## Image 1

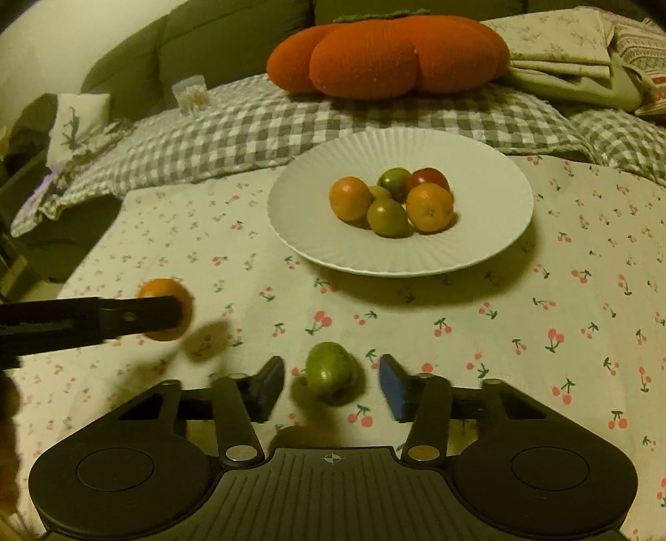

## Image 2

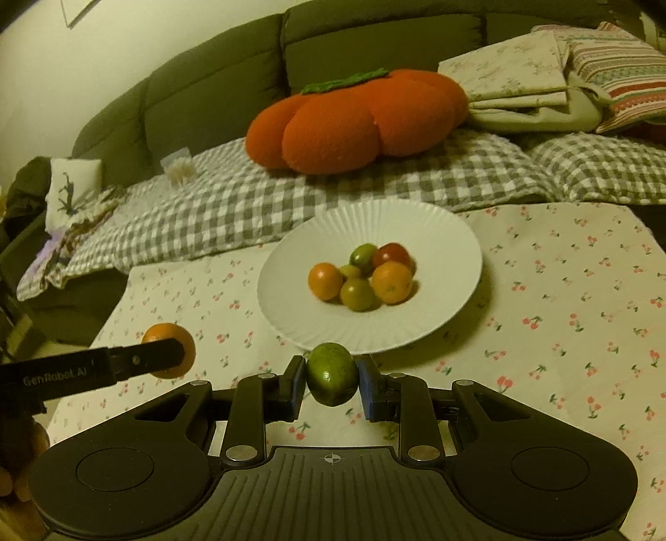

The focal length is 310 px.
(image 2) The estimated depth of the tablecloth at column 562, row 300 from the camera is 22.5cm.
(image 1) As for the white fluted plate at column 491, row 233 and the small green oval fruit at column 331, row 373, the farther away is the white fluted plate.
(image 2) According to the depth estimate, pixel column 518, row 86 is 37.3cm from the camera.
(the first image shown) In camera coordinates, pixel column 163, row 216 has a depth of 35.4cm.
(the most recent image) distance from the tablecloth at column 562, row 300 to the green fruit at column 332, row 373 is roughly 23.2cm
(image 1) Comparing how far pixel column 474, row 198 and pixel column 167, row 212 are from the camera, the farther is pixel column 167, row 212.
